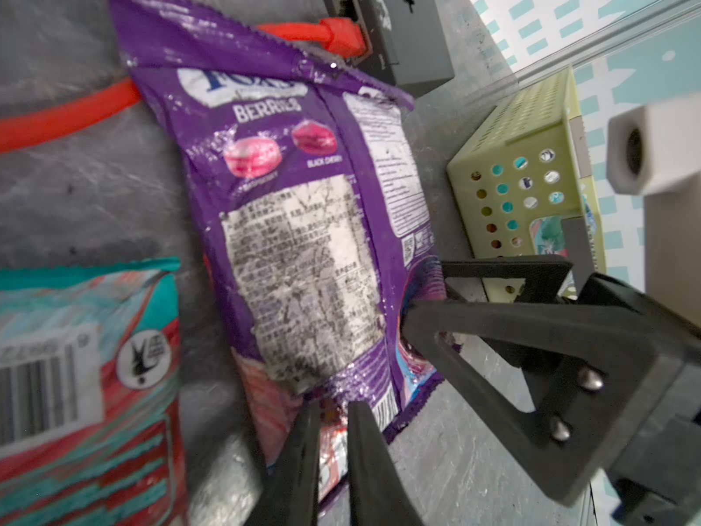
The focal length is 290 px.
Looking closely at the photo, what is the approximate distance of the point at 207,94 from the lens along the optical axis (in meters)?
0.08

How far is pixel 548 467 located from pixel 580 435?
0.053ft

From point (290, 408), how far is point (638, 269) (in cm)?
69.6

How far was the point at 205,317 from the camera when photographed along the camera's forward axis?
0.303ft

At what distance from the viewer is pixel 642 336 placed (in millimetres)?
96

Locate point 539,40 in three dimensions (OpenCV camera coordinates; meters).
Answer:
(0.342, -0.382, 0.553)

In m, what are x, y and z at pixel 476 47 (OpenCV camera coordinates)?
(0.159, -0.258, 0.381)

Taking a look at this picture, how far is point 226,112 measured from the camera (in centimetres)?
8.4

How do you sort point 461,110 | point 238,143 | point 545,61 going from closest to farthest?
point 238,143 < point 461,110 < point 545,61

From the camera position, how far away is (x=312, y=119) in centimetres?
10.2

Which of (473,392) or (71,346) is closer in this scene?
(71,346)

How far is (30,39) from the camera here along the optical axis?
0.07 metres

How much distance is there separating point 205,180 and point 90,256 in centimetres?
3.5

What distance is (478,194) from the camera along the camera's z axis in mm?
251

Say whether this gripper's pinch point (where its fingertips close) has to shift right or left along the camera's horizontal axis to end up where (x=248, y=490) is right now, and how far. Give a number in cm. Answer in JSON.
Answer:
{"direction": "left", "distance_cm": 2.7}

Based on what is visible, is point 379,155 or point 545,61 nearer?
point 379,155

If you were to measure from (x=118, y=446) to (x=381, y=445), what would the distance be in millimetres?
59

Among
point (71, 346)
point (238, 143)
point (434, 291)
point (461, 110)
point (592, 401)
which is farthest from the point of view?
point (461, 110)

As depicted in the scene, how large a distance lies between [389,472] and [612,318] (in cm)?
9.4

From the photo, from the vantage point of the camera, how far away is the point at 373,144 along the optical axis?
0.13 m

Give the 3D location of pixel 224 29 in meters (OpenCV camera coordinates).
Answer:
(-0.039, -0.067, 0.086)

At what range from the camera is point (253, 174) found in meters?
0.09

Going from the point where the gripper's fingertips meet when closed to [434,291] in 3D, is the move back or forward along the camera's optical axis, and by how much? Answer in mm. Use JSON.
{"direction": "forward", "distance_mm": 58}

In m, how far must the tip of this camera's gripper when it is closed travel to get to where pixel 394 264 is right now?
0.06

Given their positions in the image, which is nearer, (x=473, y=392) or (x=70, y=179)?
(x=70, y=179)

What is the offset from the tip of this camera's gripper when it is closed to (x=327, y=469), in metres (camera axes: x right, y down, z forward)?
(-0.001, 0.016, 0.002)

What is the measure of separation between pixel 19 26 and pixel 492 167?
0.25m
